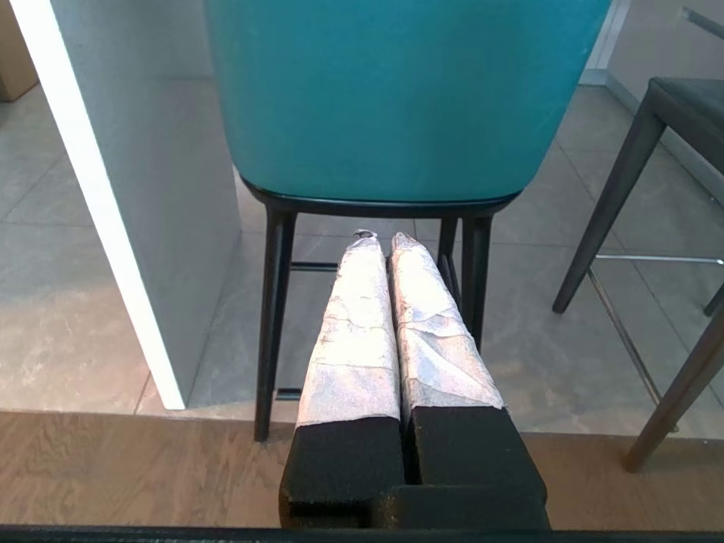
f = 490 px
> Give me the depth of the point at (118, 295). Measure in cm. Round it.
Approximately 122 centimetres.
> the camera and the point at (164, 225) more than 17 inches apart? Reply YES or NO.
YES.
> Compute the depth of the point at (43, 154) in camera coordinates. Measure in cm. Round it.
Approximately 172 centimetres.
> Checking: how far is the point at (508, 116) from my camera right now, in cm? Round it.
Approximately 50 centimetres.
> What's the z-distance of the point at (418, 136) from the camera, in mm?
Approximately 512 millimetres.
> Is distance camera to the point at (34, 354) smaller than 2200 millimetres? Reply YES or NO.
YES.
